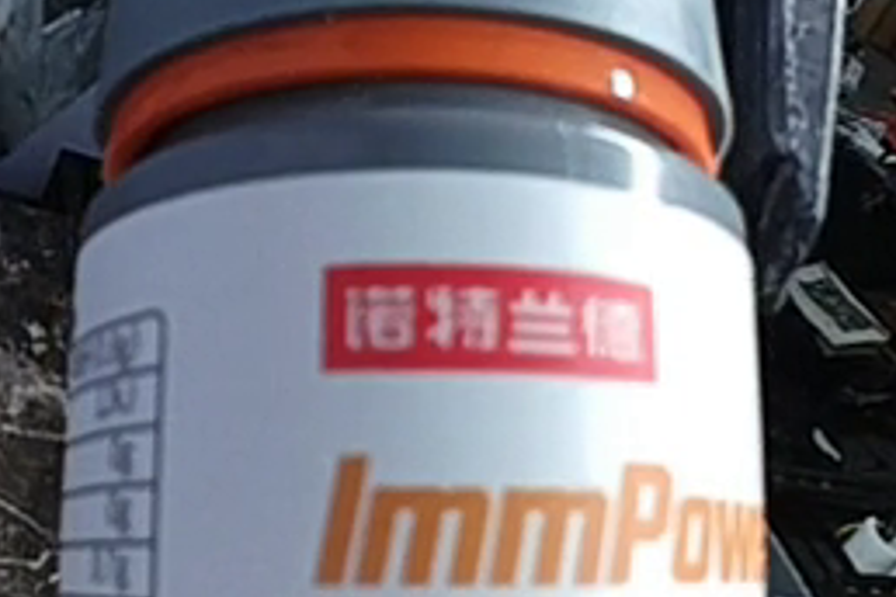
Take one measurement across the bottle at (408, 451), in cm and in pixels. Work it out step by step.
True size ≈ 4.6 cm
Opposite edges: (67, 451), (758, 451)
Apparent size = 758 - 67 = 691 px
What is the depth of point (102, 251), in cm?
7.8
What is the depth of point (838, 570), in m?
0.821
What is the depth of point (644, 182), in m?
0.072
